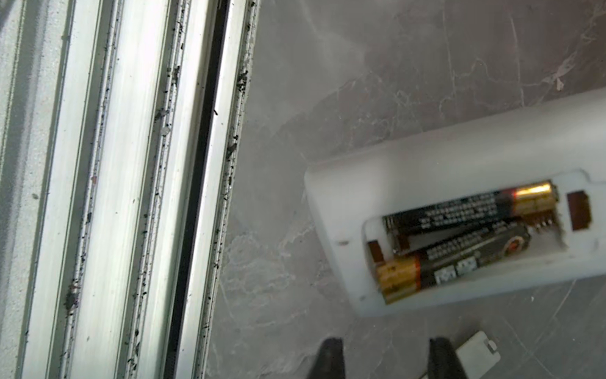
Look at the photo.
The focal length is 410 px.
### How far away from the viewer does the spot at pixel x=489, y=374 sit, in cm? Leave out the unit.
27.0

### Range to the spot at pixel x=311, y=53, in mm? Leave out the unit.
227

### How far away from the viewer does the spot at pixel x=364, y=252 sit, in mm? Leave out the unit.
115

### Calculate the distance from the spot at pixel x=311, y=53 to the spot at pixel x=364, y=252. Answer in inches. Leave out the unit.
5.6

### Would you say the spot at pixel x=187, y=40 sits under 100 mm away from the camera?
no

